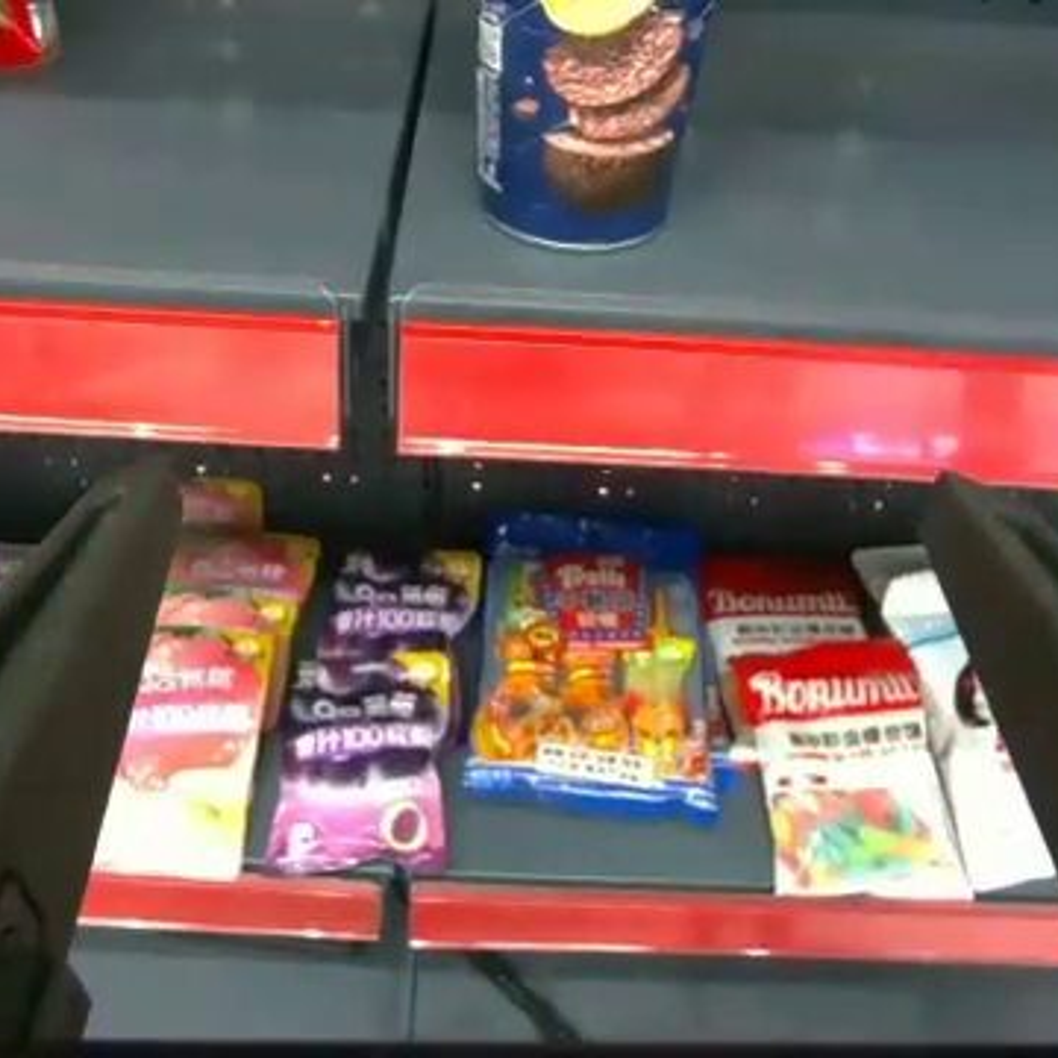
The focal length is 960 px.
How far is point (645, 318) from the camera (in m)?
0.284
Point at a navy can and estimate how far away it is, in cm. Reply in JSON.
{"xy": [589, 63], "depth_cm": 27.5}
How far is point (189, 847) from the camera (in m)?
0.580
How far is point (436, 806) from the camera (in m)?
0.600
